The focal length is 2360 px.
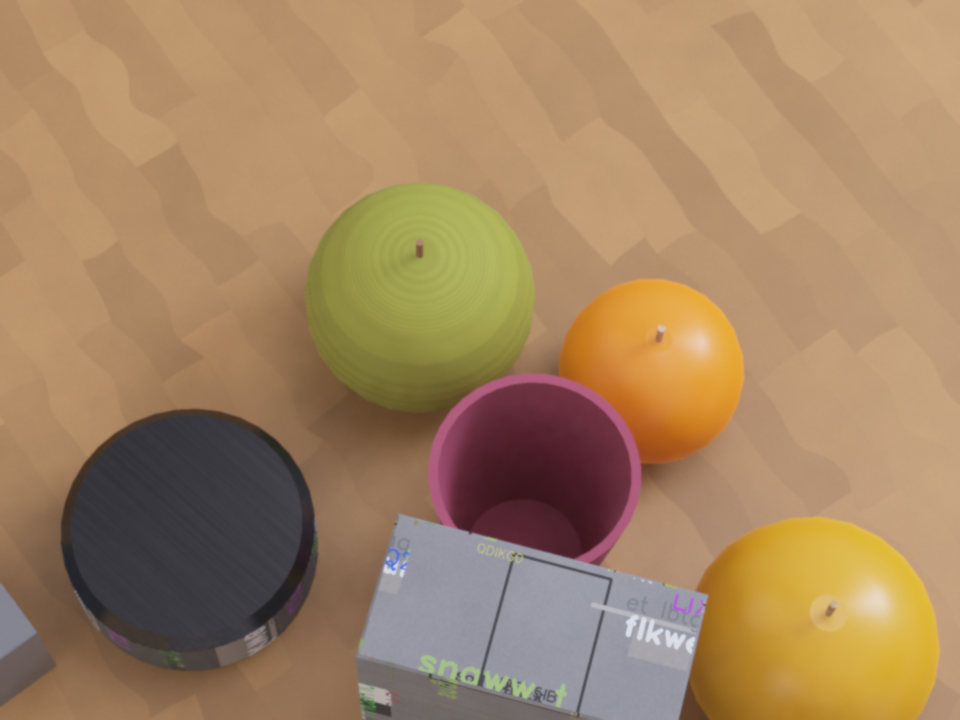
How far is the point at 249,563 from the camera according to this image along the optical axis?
783 millimetres

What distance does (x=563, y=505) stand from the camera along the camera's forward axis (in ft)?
2.69

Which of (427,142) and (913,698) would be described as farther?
(427,142)

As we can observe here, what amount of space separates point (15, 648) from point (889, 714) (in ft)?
0.92

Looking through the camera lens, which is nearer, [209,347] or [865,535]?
[865,535]

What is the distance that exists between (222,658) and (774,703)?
18.6cm

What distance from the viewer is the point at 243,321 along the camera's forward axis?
85.3cm

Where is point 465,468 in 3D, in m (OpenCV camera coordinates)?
(-0.005, 0.036, 0.779)

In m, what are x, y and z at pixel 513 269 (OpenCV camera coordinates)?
(0.011, -0.031, 0.797)

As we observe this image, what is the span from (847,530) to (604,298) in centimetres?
11.6

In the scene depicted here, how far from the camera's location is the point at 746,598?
74.7 centimetres

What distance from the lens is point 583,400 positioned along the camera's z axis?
749 millimetres

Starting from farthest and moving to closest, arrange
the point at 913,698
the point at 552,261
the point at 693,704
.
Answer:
the point at 552,261 > the point at 693,704 > the point at 913,698

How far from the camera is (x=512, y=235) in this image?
31.81 inches

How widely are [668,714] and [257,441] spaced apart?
8.90 inches

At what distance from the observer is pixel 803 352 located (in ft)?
2.80

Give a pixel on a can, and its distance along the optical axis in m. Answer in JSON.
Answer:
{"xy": [190, 539], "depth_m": 0.786}

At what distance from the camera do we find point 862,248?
2.850 ft
